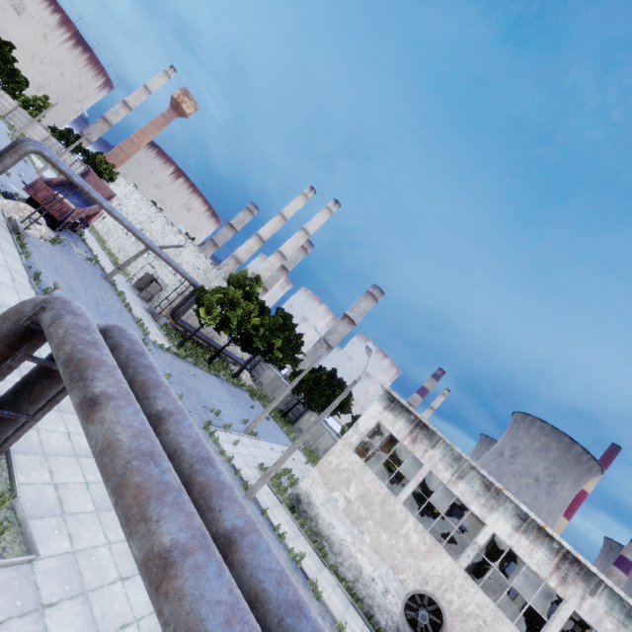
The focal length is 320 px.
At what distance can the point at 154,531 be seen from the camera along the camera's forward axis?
2738 mm

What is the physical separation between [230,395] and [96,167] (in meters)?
75.4

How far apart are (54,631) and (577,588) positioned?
21090 mm

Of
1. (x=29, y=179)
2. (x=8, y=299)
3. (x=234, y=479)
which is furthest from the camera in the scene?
(x=29, y=179)

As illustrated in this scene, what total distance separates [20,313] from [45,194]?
91.2 feet

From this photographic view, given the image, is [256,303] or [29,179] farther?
[29,179]

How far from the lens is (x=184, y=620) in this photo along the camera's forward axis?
7.80ft

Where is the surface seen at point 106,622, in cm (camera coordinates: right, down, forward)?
(-468, 684, 705)

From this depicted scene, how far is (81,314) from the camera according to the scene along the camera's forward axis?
4.53m

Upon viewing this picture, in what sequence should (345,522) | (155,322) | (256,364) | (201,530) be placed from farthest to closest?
(256,364) > (155,322) > (345,522) > (201,530)

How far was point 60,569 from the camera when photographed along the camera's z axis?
7.17 metres

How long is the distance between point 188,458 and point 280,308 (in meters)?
35.3

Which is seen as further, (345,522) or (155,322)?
(155,322)

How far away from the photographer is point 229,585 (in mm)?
2635

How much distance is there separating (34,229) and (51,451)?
2108 centimetres

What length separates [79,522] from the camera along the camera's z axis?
27.5 ft

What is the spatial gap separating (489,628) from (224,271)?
184 feet

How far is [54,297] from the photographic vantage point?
4.67m

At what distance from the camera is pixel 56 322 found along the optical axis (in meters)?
4.30

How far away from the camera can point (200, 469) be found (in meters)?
3.98

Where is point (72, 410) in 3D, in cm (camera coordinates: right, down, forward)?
(-892, 346, 1158)

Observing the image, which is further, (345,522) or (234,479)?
(345,522)

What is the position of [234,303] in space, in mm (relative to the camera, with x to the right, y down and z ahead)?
(-7521, -1140, 29172)
